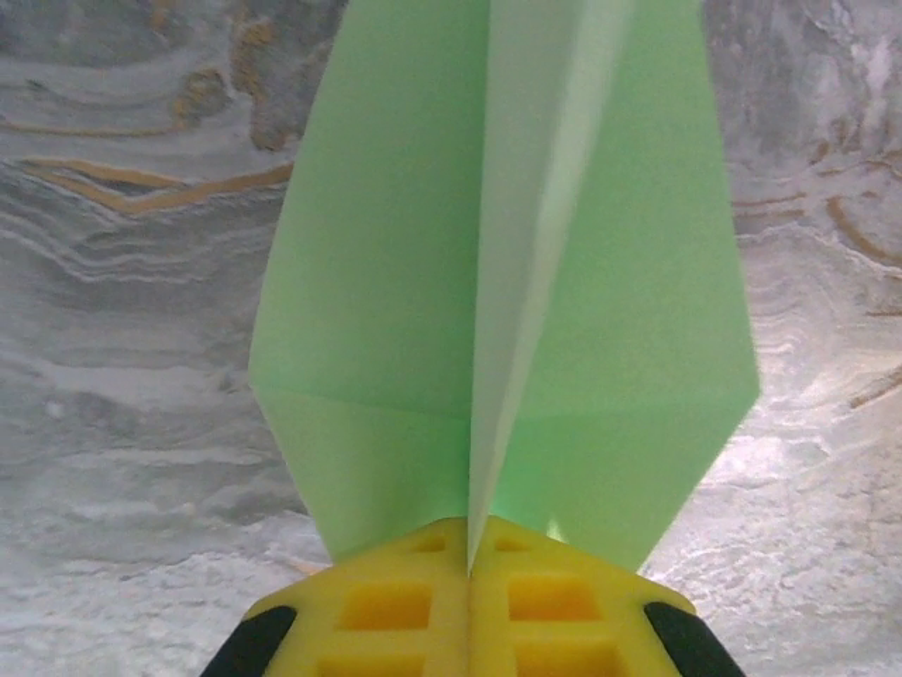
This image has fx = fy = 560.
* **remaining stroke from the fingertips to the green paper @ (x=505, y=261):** 22 mm
